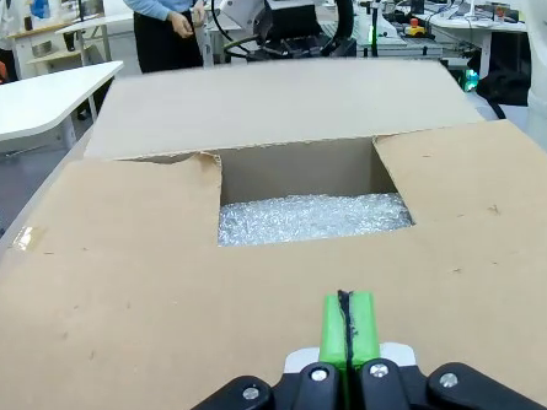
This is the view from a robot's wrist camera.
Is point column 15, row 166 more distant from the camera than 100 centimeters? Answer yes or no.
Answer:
yes
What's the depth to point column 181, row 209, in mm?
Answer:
About 254 millimeters.
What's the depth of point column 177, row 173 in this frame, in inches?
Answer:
The depth is 11.7 inches.
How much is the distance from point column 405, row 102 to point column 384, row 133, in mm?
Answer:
55 millimeters or so.
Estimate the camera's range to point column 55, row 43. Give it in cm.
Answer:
Around 370.0 centimeters.
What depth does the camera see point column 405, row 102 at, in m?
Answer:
0.371 meters from the camera.
